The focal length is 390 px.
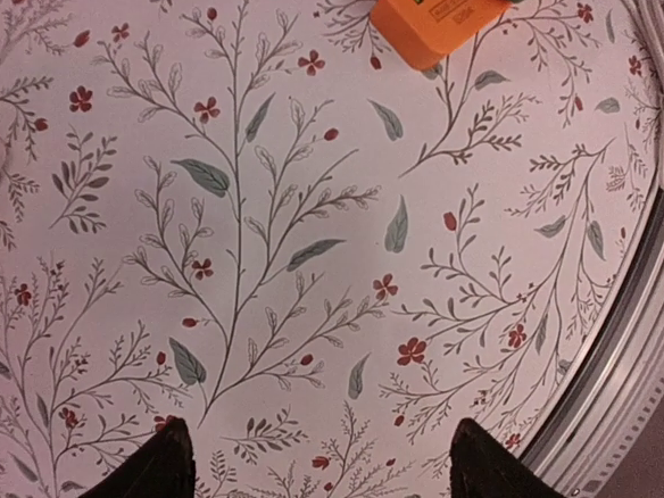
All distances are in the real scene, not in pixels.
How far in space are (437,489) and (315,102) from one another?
0.28 meters

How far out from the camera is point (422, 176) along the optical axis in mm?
214

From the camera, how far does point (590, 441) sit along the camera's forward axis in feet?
0.89

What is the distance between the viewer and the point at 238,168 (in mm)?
200

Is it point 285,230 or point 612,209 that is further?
point 612,209

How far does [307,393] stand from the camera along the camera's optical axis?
8.88 inches

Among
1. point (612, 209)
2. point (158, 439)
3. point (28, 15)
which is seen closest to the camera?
point (158, 439)

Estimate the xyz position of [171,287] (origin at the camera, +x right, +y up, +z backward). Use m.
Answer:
(-0.090, -0.022, -0.205)

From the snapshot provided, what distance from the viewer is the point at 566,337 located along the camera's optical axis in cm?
24.6

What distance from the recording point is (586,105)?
0.725ft

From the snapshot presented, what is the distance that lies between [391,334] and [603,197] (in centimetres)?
18.4

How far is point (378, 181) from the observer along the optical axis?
0.21 metres

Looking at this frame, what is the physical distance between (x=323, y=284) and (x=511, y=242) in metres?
0.12

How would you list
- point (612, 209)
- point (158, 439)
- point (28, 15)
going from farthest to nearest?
point (612, 209)
point (28, 15)
point (158, 439)

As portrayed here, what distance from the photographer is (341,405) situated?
0.754 ft

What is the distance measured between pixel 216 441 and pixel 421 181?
0.21 metres

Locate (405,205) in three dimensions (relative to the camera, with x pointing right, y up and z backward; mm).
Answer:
(41, 25, -215)

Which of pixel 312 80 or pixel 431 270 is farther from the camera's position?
pixel 431 270

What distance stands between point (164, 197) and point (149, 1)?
0.389 feet

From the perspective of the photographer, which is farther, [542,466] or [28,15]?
[542,466]

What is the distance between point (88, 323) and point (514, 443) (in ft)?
1.04

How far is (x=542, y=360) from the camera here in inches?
9.70

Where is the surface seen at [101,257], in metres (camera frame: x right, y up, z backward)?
(-0.133, -0.005, -0.197)
